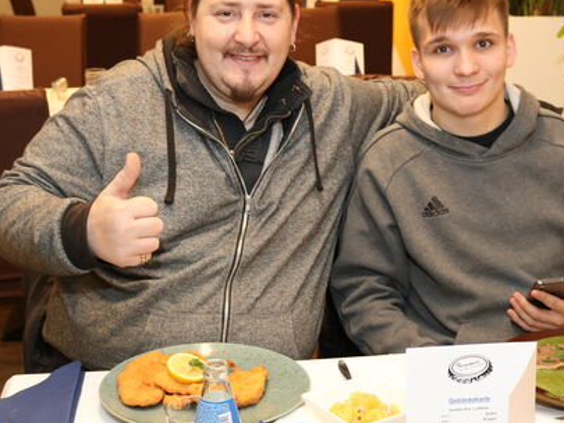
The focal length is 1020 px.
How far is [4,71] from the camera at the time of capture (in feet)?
12.2

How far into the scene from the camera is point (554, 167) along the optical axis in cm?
197

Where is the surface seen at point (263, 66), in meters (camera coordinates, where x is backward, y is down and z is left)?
(-1.92, -0.28, 0.03)

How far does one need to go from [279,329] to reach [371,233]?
0.85ft

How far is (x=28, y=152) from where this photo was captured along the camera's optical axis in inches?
76.3

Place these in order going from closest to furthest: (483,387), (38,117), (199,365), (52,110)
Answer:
(483,387), (199,365), (38,117), (52,110)

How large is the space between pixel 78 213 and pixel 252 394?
1.45 ft

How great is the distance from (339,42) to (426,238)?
1.82 meters

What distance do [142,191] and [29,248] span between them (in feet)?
0.87

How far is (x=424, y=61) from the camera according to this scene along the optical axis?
6.39 ft

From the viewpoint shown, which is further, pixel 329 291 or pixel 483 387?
pixel 329 291

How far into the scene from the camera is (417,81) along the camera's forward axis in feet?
7.80

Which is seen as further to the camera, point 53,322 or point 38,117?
point 38,117

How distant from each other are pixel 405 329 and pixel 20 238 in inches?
27.6

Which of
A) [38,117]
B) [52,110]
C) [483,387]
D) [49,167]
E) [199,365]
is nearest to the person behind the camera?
[483,387]

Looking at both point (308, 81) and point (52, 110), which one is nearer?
point (308, 81)

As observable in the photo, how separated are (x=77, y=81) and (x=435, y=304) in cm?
309

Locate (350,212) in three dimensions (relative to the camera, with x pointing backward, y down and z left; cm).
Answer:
(-198, 0, -13)

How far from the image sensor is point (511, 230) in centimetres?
194

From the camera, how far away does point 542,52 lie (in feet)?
13.3

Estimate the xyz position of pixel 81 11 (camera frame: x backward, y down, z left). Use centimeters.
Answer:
(-571, -112, 113)

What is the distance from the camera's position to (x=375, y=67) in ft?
18.4

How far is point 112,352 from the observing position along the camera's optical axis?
1.93 metres
